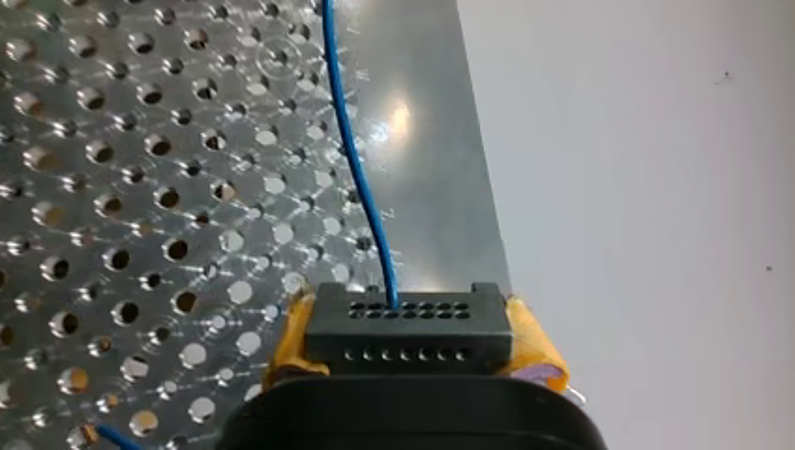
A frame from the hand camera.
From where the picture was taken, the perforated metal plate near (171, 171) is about 21.4 cm away.
